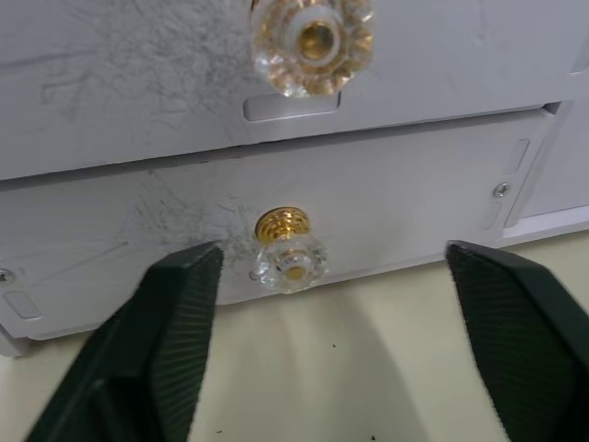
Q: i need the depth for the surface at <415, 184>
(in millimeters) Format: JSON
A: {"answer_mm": 105}
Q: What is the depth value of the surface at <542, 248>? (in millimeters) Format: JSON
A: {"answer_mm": 140}
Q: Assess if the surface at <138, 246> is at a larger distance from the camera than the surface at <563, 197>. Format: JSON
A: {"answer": false}
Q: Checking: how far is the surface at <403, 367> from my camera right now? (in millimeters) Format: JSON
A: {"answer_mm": 112}
